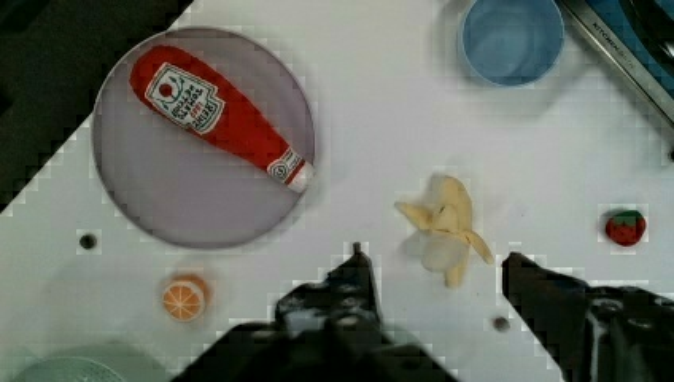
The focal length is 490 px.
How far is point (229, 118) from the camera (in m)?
0.524
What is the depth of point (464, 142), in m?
0.583
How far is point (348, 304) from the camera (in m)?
0.122
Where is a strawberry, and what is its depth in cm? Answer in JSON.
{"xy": [625, 228], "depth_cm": 57.9}
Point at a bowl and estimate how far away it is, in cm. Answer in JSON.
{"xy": [512, 40], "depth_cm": 56.8}
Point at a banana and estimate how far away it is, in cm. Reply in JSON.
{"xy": [444, 228], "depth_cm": 57.1}
